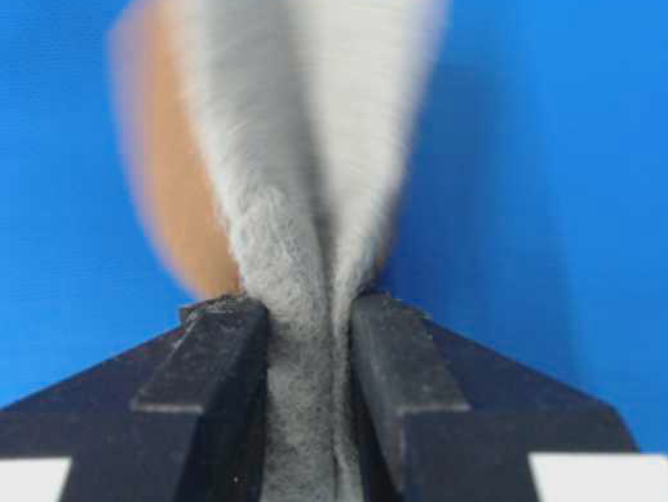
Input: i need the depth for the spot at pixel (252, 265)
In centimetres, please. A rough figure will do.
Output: 14
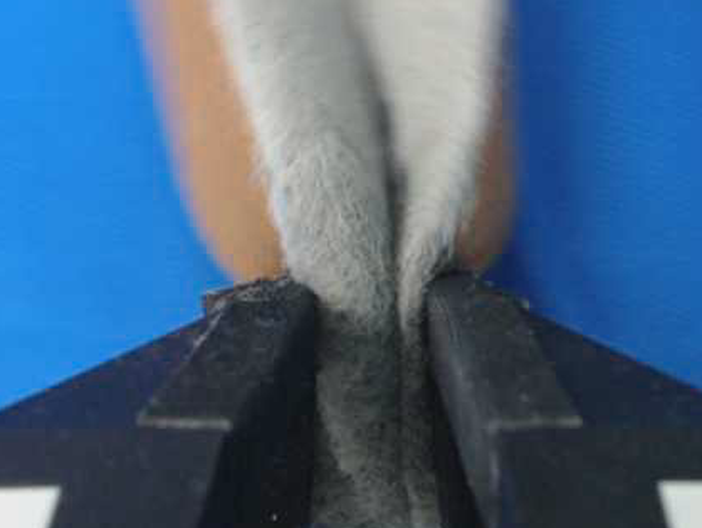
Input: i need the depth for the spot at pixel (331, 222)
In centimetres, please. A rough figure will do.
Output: 15
